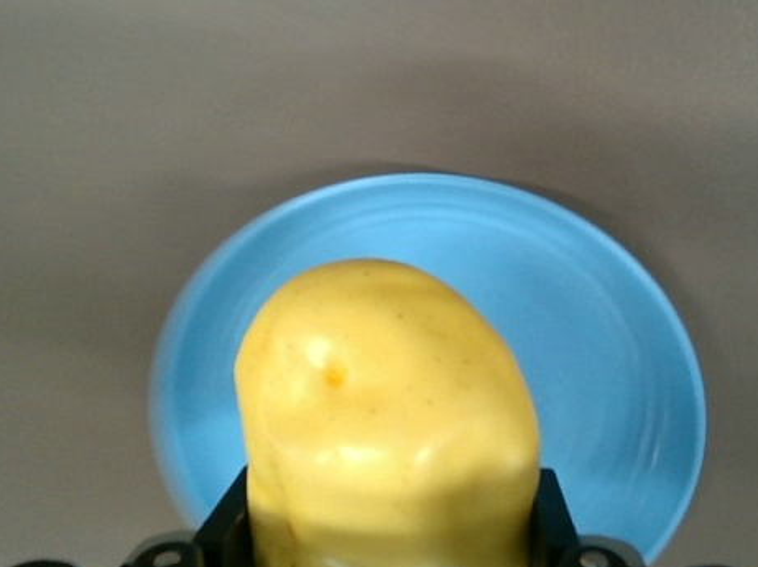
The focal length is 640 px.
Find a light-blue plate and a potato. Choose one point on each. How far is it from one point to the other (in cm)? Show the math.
Light-blue plate: at (622, 345), depth ≈ 22.0 cm
Potato: at (383, 429), depth ≈ 11.8 cm
Gap across the image ≈ 7.3 cm
Depth gap = 22.0 - 11.8 = 10.2 cm
Straight-line distance = √(gap across the image² + depth gap²) = √(7.3² + 10.2²) = 12.5 cm
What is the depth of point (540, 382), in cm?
23.1
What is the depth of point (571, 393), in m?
0.231
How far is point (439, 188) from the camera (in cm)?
20.3
